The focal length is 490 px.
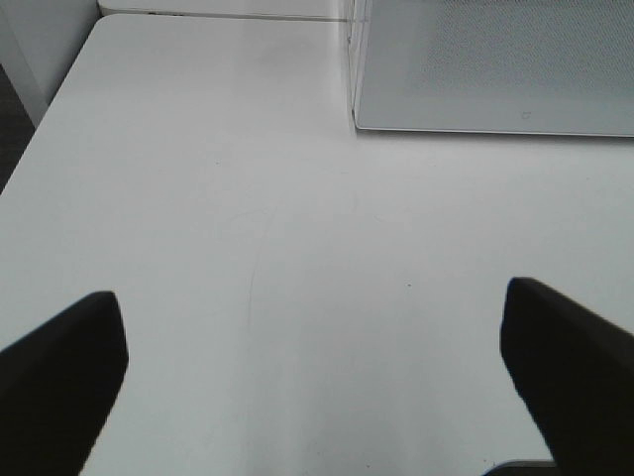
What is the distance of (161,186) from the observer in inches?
19.22

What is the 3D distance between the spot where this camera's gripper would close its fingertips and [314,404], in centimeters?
25.8

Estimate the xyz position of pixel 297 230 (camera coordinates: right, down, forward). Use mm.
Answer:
(-16, 13, 459)

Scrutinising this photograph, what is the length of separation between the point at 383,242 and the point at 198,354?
18.9cm

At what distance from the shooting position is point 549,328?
10.2 cm

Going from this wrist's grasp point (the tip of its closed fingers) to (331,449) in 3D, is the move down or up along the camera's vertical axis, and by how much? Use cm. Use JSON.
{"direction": "down", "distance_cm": 12.8}

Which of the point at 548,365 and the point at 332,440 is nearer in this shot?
the point at 548,365

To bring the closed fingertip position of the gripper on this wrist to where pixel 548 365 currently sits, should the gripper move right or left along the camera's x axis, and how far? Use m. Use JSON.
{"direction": "right", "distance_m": 0.049}

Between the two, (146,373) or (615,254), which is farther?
(615,254)

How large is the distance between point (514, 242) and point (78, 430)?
1.400ft

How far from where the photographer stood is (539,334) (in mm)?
106

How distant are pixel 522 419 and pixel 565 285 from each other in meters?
0.133

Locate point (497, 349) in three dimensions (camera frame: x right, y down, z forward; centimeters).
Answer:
(14.4, 10.5, 38.9)

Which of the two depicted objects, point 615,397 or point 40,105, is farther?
point 40,105

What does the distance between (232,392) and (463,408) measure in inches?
6.64

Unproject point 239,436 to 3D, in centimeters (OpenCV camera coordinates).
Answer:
(-5.2, 15.2, 34.0)

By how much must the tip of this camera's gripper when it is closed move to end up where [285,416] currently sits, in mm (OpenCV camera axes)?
(-21, 111, 229)

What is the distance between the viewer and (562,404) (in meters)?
0.099

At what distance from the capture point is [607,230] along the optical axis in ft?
1.539

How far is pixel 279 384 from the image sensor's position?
0.365 m

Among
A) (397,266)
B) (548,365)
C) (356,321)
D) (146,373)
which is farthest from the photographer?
(397,266)

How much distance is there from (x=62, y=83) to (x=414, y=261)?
1.520 ft

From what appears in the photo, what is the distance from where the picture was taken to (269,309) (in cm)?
40.4

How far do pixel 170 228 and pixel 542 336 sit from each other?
396mm

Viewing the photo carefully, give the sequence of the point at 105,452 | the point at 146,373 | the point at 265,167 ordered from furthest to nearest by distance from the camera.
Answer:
the point at 265,167
the point at 146,373
the point at 105,452

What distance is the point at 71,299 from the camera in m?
0.405

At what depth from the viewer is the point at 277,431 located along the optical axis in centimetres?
34.3
